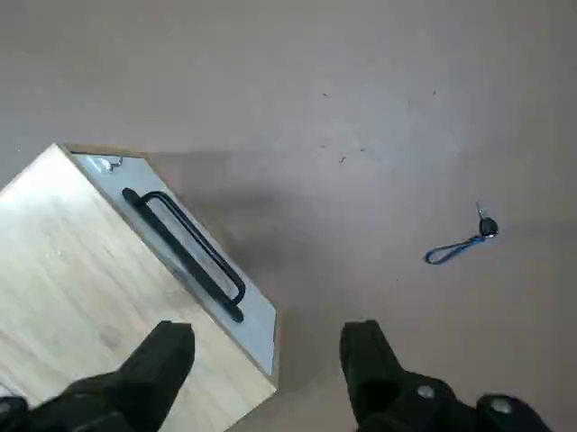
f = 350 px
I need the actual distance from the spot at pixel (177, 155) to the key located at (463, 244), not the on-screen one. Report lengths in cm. 48.4 cm
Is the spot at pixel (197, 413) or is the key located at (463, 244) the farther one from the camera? the key located at (463, 244)
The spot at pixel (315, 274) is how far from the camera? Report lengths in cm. 57.5 cm
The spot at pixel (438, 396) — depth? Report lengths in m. 0.090 m
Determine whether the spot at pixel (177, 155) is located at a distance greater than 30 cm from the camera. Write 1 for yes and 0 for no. 1
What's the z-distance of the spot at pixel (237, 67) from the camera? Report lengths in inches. 20.9 in
